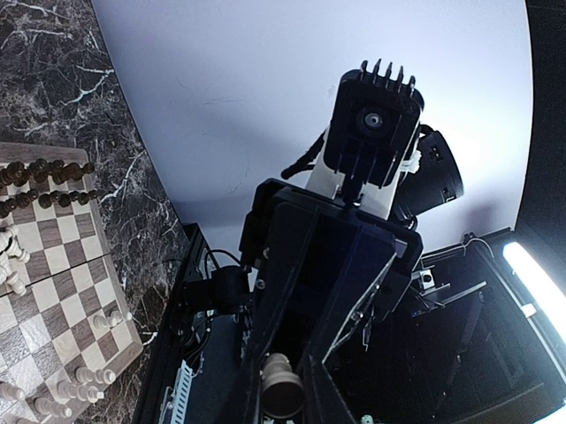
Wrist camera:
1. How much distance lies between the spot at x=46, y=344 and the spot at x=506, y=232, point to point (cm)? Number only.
107
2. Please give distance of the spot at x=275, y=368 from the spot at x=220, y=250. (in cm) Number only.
69
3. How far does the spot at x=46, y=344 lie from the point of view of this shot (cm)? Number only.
21
